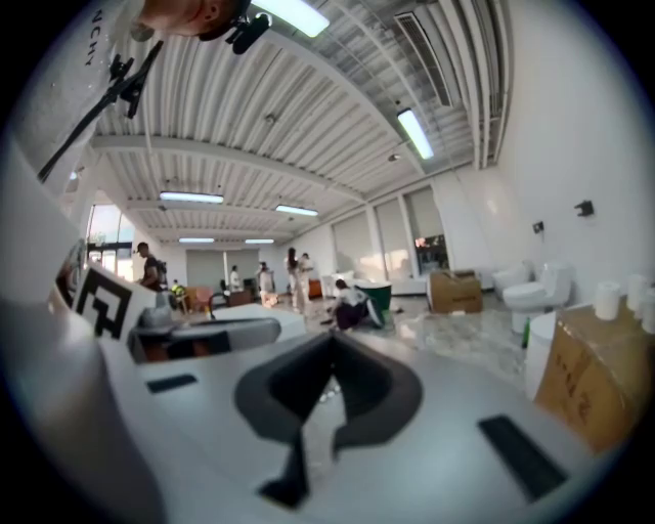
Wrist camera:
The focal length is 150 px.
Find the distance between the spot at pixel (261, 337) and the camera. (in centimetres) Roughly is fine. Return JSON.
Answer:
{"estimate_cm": 13}
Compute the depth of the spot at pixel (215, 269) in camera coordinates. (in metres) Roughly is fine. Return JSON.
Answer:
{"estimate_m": 5.67}
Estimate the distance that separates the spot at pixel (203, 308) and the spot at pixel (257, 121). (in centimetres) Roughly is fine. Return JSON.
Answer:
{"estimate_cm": 601}
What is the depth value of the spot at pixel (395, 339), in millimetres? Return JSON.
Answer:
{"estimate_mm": 1671}
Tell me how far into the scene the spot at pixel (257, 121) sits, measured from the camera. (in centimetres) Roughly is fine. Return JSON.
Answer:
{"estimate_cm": 151}
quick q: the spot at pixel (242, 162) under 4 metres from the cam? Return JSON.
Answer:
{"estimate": true}
